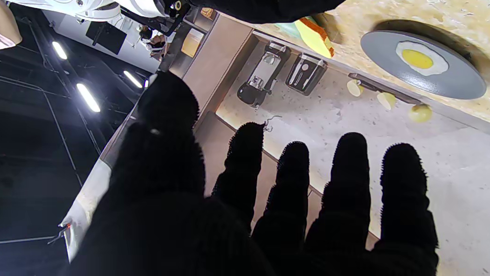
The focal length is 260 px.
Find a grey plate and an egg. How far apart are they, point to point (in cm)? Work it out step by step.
Grey plate: pixel (459, 84), depth ~ 36.2 cm
Egg: pixel (420, 57), depth ~ 36.5 cm
Gap across the image ~ 6.8 cm
Depth gap = 36.5 - 36.2 = 0.3 cm
Distance = sqrt(gap across the image**2 + depth gap**2) = sqrt(6.8**2 + 0.3**2) = 6.8 cm
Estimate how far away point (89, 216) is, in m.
1.030
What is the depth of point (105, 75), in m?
5.021
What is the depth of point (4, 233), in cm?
220.8
